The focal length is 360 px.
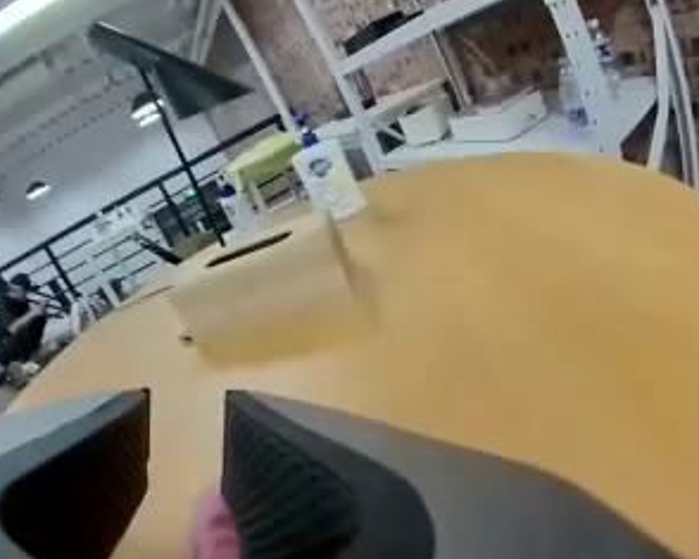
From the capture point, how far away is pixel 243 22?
9.258 feet

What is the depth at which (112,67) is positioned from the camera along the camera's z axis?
10.023ft

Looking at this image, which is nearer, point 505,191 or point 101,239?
point 505,191

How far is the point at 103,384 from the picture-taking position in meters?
0.425

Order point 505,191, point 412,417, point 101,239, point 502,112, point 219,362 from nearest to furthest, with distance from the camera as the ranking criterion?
1. point 412,417
2. point 219,362
3. point 505,191
4. point 502,112
5. point 101,239

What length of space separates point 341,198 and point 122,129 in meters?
4.470

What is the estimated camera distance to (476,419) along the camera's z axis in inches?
9.89

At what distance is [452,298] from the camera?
0.368m

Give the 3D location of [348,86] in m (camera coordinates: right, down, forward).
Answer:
(0.037, -0.740, 1.332)

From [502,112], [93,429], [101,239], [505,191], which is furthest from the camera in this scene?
[101,239]

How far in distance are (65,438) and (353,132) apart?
1.648 metres

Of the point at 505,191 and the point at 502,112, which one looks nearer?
the point at 505,191

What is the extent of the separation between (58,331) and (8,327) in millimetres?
513

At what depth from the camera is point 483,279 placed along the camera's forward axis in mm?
374

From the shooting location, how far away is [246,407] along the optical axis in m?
0.100

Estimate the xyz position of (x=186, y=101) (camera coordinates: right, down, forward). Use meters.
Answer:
(-0.218, -0.258, 0.437)

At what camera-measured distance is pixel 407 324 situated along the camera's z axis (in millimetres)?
360

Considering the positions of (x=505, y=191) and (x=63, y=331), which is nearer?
(x=505, y=191)

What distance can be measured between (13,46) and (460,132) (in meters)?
3.494

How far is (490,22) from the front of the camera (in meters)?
1.289

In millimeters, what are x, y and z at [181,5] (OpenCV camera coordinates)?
(-1585, -3007, 2928)

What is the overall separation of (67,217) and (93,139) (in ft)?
3.611

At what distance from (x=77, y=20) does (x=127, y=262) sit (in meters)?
2.390
